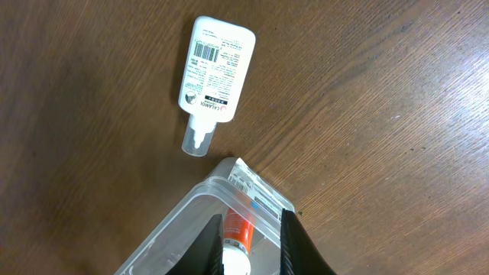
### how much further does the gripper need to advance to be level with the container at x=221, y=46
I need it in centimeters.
17.8

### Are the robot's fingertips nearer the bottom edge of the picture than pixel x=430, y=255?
no

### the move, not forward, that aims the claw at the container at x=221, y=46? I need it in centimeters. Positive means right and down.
[-2.0, -5.2]

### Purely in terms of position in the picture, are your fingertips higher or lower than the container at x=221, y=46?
lower

